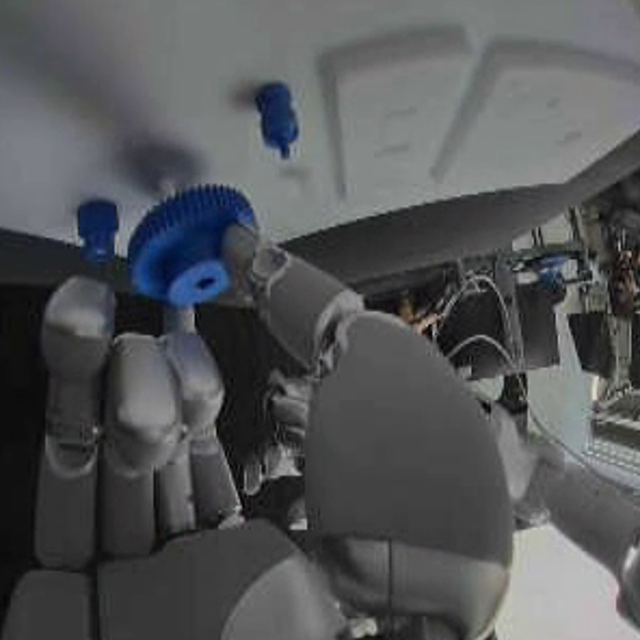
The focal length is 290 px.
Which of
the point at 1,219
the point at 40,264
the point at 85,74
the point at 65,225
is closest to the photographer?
the point at 85,74

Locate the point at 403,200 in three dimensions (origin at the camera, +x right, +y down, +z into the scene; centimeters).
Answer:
(6.8, -7.5, 22.5)

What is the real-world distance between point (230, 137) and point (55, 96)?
0.070 metres

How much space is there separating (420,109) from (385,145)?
2.8 cm

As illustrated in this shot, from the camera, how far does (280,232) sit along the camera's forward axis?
0.239 meters

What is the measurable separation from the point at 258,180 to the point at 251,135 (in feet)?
0.124

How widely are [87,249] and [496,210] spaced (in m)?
0.385

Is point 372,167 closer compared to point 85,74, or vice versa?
point 85,74

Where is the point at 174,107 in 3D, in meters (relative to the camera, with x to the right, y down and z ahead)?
(-0.047, -0.062, 0.084)

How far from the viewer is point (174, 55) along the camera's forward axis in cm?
6.6

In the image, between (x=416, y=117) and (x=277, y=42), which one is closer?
(x=277, y=42)

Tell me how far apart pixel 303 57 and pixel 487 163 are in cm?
15.0

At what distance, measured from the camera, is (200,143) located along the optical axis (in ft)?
0.356

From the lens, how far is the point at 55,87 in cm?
5.1

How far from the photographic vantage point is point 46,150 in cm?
6.8

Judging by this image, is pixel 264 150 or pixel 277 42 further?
pixel 264 150

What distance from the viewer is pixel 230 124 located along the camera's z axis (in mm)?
104

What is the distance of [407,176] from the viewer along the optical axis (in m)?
0.182

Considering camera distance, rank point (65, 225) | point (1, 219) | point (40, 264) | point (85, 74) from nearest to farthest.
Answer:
point (85, 74), point (1, 219), point (65, 225), point (40, 264)

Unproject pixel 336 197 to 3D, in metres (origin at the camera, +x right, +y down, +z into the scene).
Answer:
(0.013, -0.068, 0.201)

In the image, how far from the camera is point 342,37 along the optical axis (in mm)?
80

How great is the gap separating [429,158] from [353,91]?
8.6 cm

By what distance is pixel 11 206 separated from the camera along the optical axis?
78 mm
